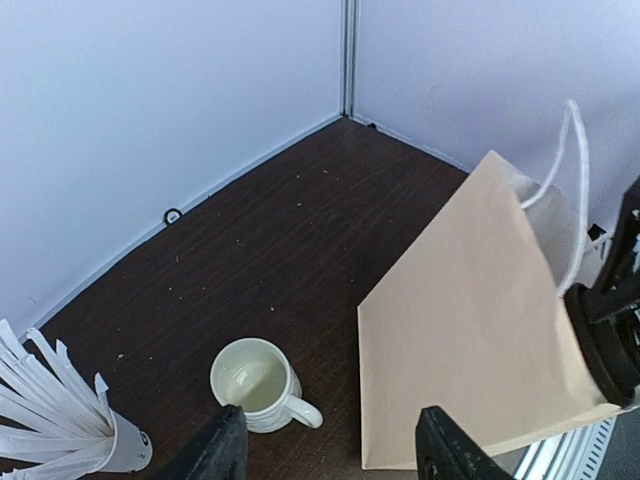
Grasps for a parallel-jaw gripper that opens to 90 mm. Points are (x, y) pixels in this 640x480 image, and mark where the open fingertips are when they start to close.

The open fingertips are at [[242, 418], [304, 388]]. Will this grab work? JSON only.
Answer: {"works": true}

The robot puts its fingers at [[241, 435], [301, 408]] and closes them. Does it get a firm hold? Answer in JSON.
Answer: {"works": false, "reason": "finger_hits_object"}

